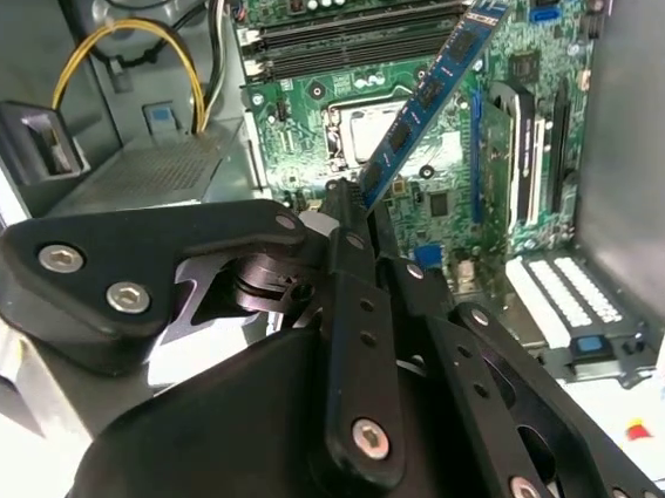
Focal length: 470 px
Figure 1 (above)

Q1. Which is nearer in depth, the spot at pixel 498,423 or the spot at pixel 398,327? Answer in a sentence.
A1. The spot at pixel 498,423 is the nearer one.

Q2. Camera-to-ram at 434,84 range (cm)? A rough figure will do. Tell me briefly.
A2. Roughly 16 centimetres.

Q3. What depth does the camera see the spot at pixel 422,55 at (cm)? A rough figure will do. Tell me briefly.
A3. 32 centimetres.

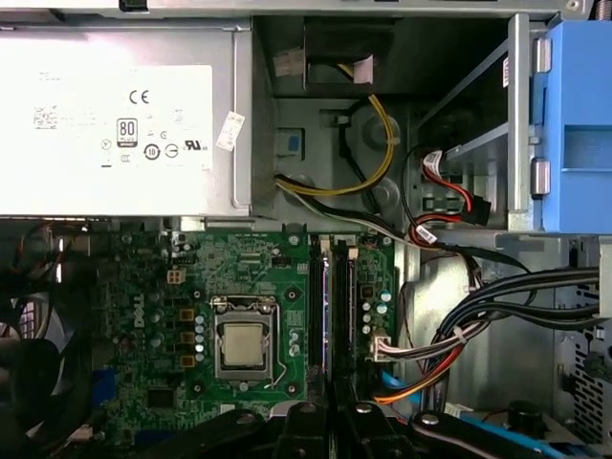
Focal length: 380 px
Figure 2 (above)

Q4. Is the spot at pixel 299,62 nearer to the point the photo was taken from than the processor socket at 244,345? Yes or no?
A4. yes

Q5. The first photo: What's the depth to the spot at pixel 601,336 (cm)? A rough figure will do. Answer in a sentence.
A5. I'd estimate 29 centimetres.

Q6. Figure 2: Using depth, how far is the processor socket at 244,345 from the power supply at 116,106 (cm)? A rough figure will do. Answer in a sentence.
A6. My estimate is 20 centimetres.

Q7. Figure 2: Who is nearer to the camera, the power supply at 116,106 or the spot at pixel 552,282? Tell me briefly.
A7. The power supply at 116,106, I think.

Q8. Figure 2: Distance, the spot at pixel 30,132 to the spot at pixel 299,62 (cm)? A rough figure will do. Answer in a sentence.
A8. It's about 14 centimetres.

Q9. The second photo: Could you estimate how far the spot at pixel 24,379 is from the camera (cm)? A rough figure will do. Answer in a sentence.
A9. That's 19 centimetres.

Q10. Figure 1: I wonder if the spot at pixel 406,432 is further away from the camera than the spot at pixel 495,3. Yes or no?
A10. no

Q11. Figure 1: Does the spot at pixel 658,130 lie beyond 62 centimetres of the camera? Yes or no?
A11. no

